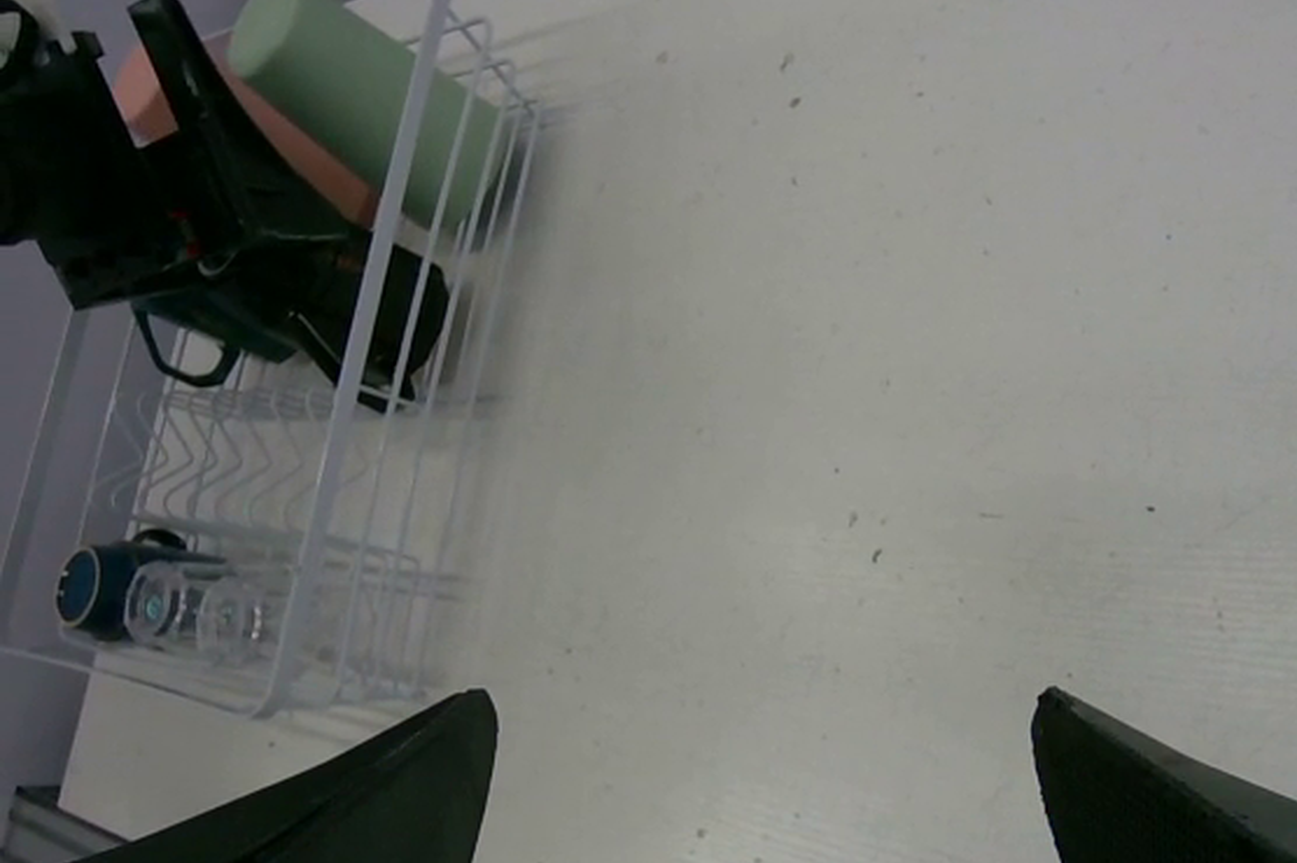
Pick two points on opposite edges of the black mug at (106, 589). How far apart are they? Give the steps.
True size ≈ 9.0 cm
Endpoints: (64, 623), (175, 534)
Apparent size = √((175 − 64)² + (623 − 534)²) = 142 px
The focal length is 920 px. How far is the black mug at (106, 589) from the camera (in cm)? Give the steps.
Distance = focal length × true size / apparent size = 920 × 9.0 / 142 = 58.3 cm
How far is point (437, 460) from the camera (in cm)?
56.0
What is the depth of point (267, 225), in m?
0.414
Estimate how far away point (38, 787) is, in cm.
72.6
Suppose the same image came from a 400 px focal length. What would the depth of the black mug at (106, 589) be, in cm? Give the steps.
Distance = focal length × true size / apparent size = 400 × 9.0 / 142 = 25.4 cm
